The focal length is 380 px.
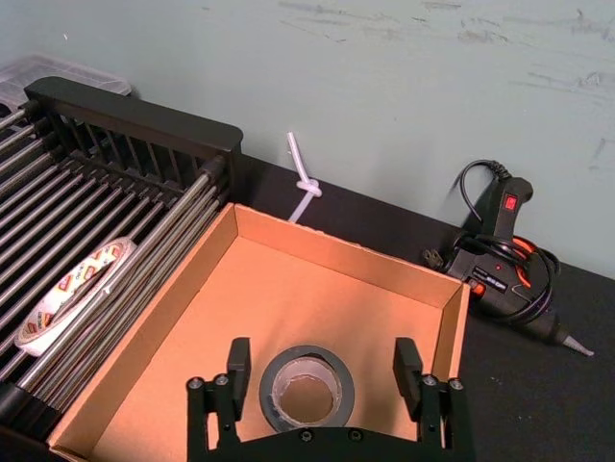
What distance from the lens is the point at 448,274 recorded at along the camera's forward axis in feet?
0.936

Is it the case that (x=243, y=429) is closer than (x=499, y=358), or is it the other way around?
(x=243, y=429)

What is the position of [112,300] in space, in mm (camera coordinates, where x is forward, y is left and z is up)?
(224, 118, -38)

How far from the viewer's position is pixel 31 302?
0.946 ft

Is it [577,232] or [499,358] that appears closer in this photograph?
[499,358]

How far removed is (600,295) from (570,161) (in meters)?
0.122

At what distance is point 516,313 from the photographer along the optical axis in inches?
10.93

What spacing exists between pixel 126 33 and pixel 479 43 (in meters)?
0.345

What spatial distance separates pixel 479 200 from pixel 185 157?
270mm

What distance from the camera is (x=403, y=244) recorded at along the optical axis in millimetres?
349

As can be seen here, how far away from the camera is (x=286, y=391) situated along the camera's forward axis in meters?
0.259

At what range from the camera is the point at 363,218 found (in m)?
0.369

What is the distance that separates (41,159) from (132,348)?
0.791ft

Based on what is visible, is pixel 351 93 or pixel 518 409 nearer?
pixel 518 409

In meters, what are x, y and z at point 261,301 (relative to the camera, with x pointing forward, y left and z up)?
(0.303, 0.039, -0.052)

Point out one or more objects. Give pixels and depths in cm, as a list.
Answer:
- tilted white tape (82, 282): 28.7 cm

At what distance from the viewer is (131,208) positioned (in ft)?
1.174

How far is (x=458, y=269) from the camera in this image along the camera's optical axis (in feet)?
0.937
